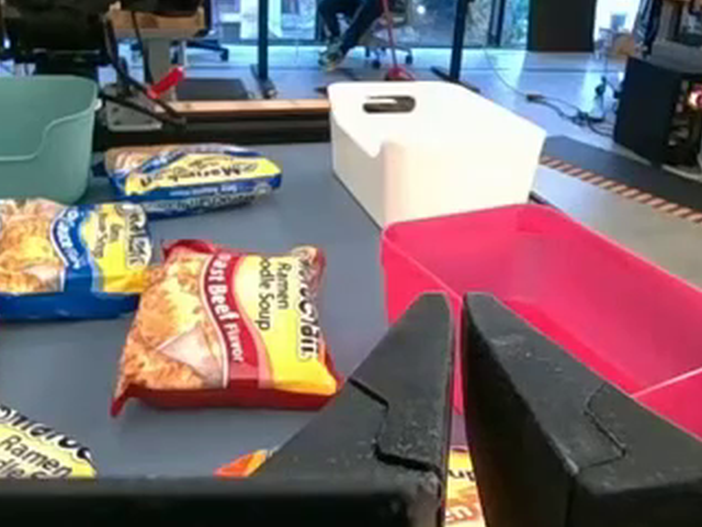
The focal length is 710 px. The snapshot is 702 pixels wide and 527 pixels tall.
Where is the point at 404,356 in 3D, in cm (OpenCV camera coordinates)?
(0.6, 1.1, 8.4)

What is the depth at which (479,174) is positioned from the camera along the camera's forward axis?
0.552 metres

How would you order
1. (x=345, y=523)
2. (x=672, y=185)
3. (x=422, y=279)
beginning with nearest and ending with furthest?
1. (x=345, y=523)
2. (x=422, y=279)
3. (x=672, y=185)

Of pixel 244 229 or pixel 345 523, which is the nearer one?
pixel 345 523

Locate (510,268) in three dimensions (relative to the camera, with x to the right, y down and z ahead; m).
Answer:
(0.107, 0.003, 0.475)

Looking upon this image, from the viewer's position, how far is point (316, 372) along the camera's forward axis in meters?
0.351

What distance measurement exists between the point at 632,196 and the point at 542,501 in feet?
9.447

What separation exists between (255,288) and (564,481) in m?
0.329

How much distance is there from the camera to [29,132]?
0.620 m

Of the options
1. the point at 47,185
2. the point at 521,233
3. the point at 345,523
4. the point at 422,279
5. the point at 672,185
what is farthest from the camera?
the point at 672,185

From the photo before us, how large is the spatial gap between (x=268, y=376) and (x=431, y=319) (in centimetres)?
25.8

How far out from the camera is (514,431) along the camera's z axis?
3.09 inches

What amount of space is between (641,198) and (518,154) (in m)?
2.381

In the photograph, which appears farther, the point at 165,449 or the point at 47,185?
the point at 47,185

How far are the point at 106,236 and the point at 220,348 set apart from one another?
14.8 centimetres

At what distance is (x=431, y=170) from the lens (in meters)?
0.541

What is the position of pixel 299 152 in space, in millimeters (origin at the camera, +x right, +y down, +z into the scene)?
(-49, -109, 700)

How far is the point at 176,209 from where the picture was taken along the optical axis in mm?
550

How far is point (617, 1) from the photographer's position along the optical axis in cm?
402.0

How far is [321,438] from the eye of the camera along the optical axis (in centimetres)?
6.6

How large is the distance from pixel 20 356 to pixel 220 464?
0.133 metres

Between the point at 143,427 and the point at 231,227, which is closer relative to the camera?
the point at 143,427

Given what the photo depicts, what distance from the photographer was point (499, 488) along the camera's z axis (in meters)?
0.086
